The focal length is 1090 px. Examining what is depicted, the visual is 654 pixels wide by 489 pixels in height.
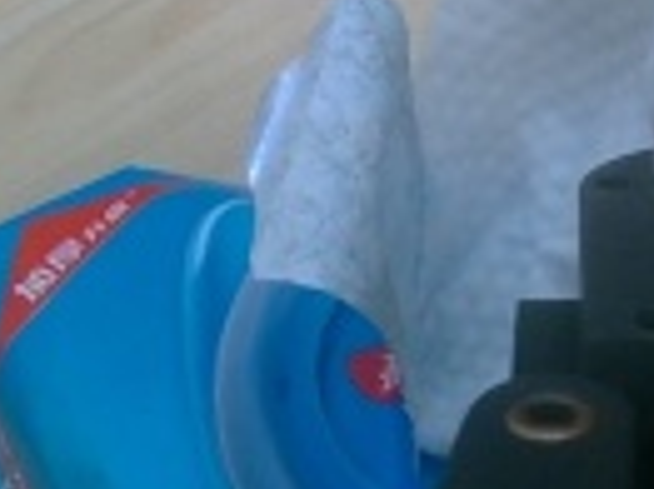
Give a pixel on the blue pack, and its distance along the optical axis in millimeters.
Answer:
[87, 401], 159 millimeters

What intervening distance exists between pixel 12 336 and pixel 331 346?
0.053m

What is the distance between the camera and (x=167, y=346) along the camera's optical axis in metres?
0.158

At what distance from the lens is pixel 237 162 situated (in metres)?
0.254

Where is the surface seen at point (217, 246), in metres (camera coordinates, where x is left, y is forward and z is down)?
(0.015, 0.165, 0.000)

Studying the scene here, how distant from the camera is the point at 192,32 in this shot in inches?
10.59

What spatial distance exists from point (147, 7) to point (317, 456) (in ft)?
0.536

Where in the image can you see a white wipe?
(561,52)

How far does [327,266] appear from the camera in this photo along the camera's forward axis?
0.386 feet

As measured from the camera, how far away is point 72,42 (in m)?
0.272

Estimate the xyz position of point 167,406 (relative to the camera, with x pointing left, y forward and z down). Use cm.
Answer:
(2.0, 15.2, 2.1)

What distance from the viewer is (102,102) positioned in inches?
10.40

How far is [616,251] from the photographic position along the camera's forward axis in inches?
3.58

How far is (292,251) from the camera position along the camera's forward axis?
0.118 m
